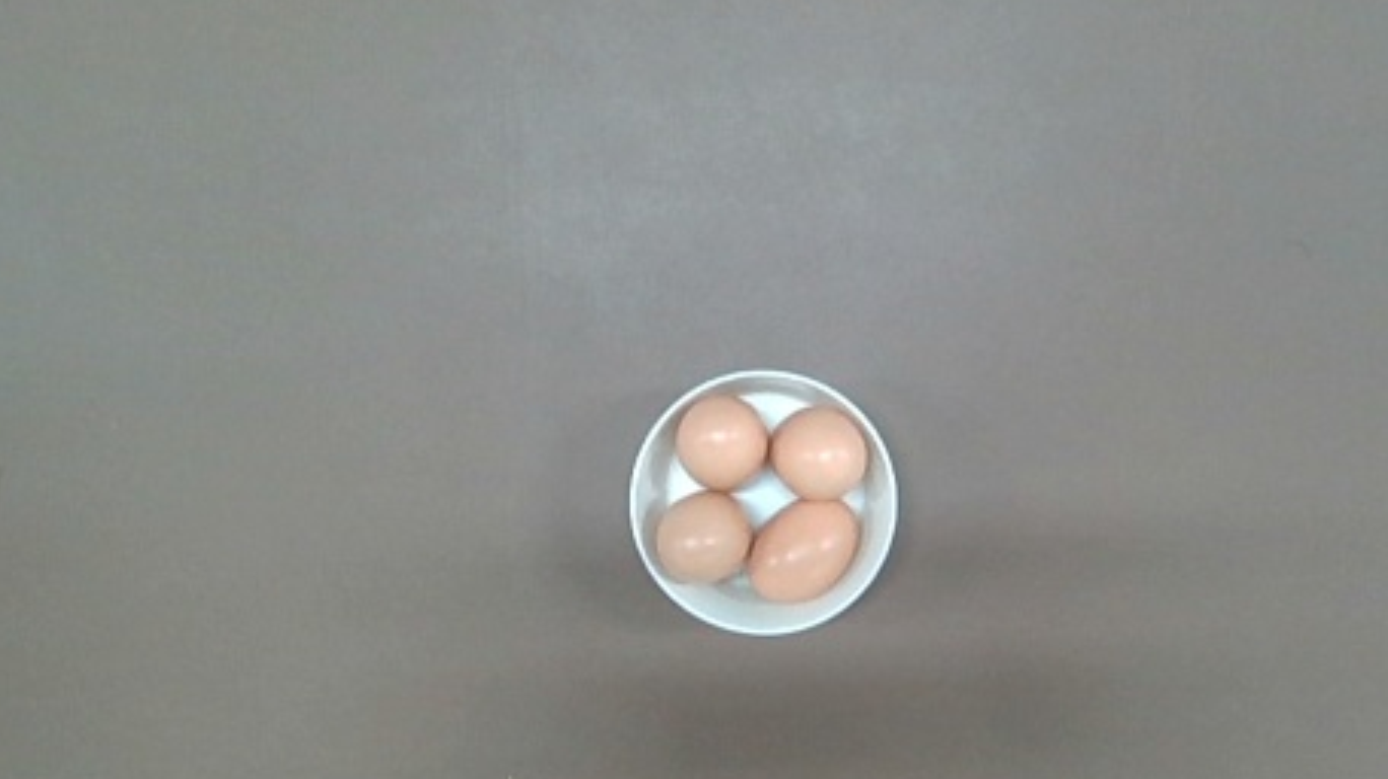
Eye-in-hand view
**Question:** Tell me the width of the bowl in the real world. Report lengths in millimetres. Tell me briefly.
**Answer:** Somewhere near 120 mm.

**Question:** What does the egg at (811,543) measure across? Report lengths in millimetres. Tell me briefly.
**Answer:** About 54 mm across.

